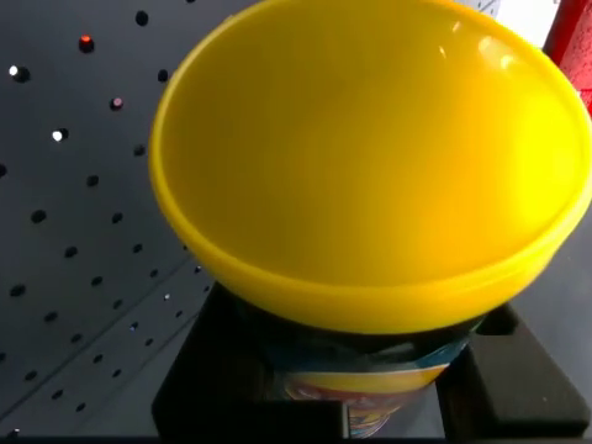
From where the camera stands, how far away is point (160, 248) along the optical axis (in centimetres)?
23.7

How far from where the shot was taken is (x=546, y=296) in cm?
25.4

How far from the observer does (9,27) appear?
0.474ft

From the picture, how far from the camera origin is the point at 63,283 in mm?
200

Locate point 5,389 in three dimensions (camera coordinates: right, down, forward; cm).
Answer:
(-14.3, 8.3, 20.0)

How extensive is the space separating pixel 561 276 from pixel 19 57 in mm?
323

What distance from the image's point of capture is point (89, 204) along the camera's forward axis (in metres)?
0.195

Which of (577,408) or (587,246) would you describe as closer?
(577,408)

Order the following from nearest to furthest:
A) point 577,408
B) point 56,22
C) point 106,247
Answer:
point 577,408 → point 56,22 → point 106,247

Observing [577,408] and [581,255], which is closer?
[577,408]

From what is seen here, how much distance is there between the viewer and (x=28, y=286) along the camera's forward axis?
0.189m

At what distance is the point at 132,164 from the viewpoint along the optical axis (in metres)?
0.203

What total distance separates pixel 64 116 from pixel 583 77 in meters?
0.367

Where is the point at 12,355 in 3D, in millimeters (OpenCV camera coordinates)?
(-136, 65, 196)

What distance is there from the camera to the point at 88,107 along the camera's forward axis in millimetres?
177

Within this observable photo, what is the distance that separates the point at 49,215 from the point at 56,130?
0.039 m

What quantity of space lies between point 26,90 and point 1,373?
5.28 inches
